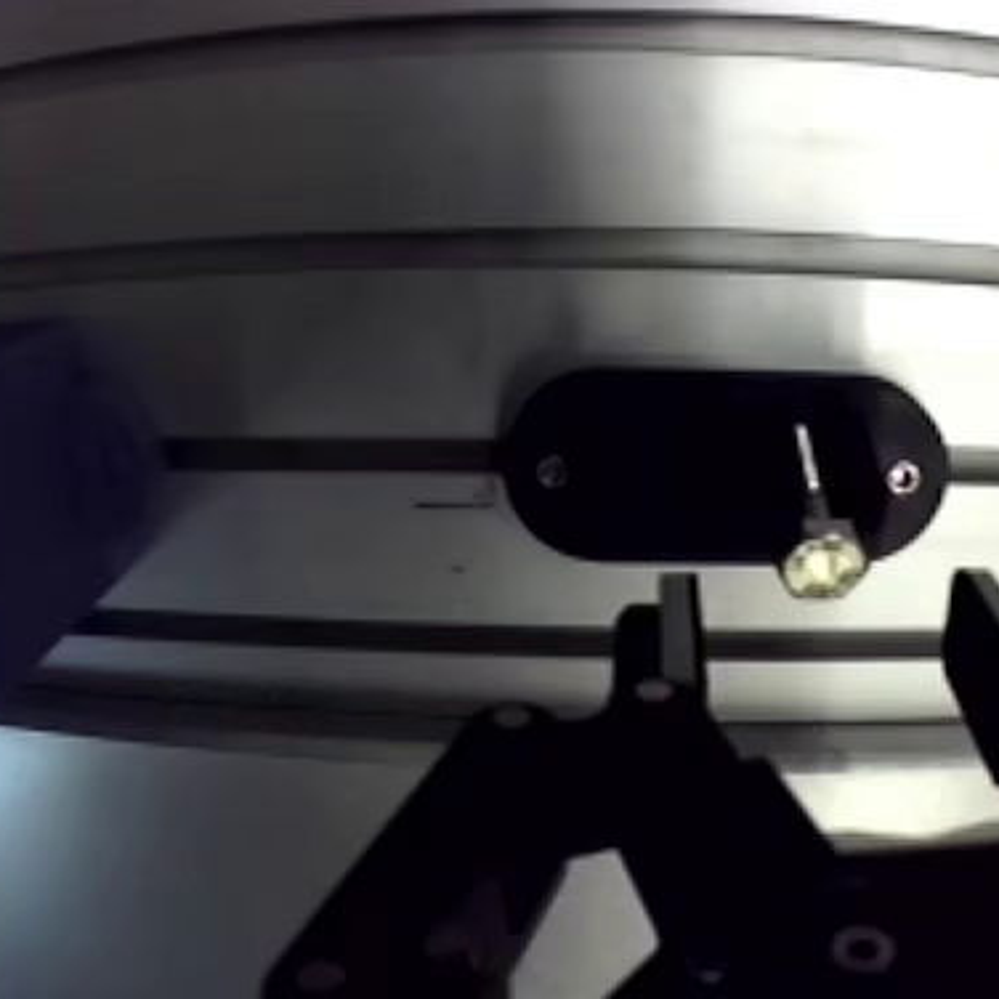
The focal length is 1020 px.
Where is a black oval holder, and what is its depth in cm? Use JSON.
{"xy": [644, 455], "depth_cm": 22.9}
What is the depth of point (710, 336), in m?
0.232
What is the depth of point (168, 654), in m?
0.265
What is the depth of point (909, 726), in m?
0.270
